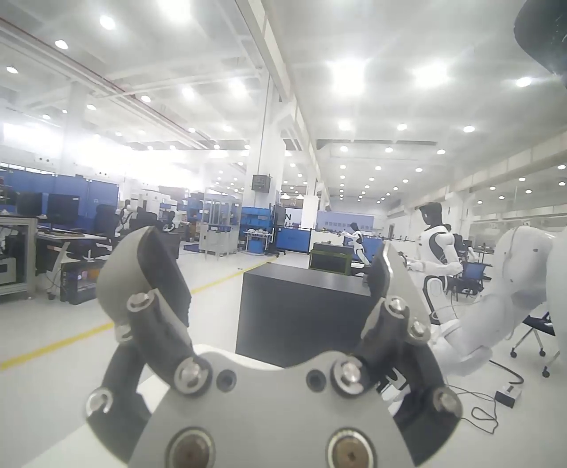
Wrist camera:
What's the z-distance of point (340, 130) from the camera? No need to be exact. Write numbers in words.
Seven hundred thirty-four centimetres.
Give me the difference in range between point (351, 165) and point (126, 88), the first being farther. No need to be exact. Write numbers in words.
Two hundred four centimetres.
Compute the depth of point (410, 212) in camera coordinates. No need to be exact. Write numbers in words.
Six hundred eighty-four centimetres.
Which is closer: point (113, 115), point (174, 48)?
Point (174, 48).
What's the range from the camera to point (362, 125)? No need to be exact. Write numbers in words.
Six hundred ninety-four centimetres.
